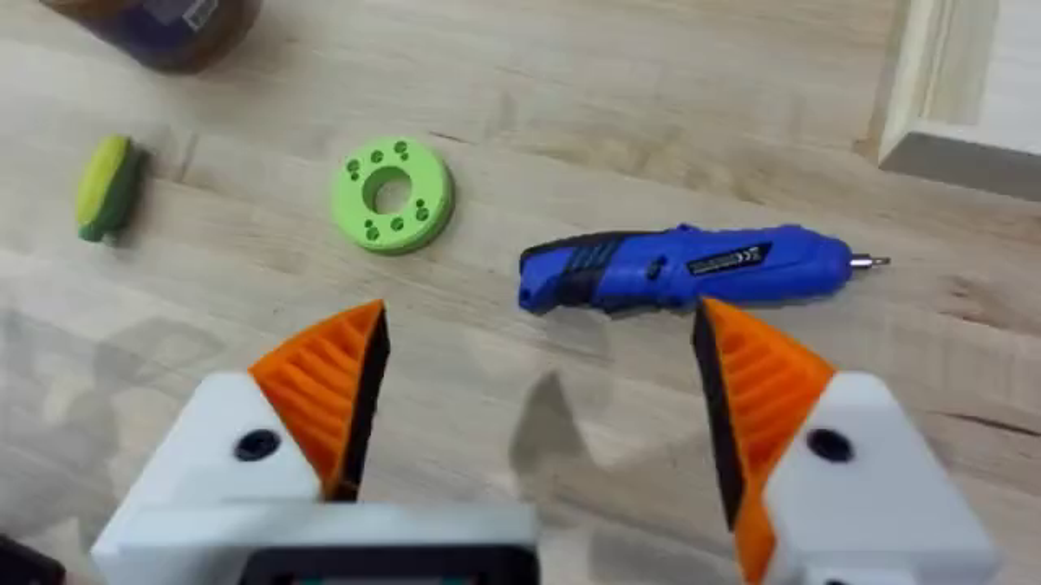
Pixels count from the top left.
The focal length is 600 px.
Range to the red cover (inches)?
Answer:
This photo doesn't show any red cover.
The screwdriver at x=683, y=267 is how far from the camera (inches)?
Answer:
About 14.3 inches
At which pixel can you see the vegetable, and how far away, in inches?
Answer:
x=106, y=186, 18.2 inches
